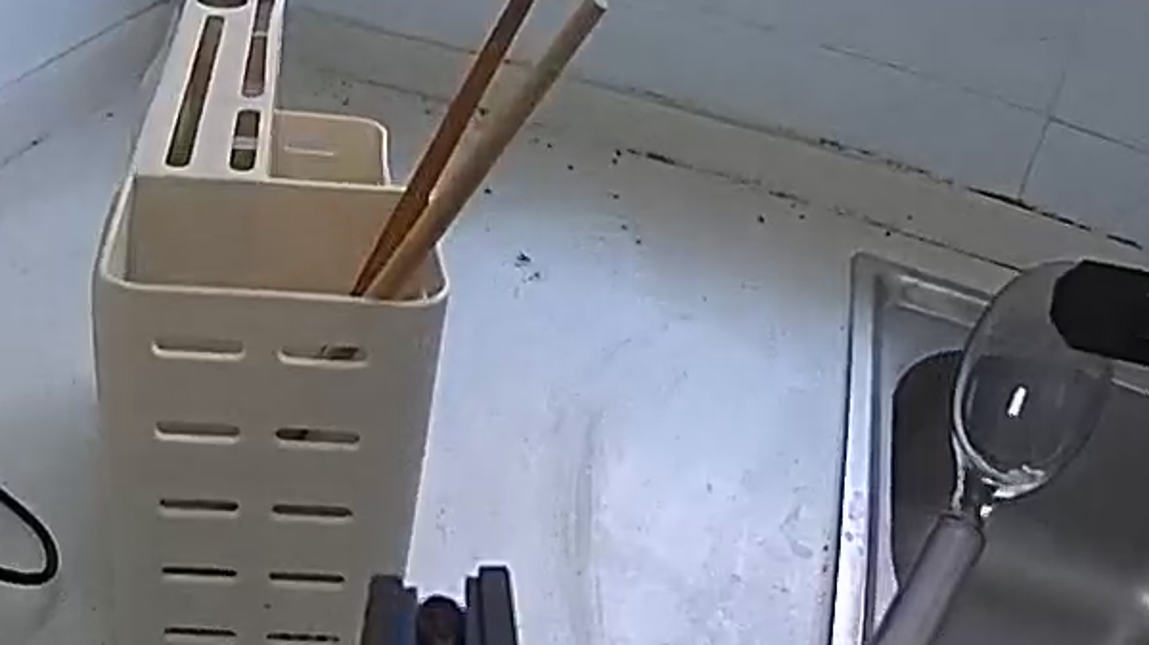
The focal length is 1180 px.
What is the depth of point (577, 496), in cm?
47.5
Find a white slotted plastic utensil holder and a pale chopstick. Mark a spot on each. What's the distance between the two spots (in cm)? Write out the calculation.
White slotted plastic utensil holder: at (263, 408), depth ≈ 26.9 cm
Pale chopstick: at (454, 123), depth ≈ 29.3 cm
Offset across the image ≈ 8.3 cm
Depth offset = 29.3 − 26.9 = 2.4 cm
Distance = √(offset across the image² + depth offset²) = √(8.3² + 2.4²) = 8.6 cm
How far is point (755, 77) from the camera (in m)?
0.740
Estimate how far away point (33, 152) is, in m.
0.653
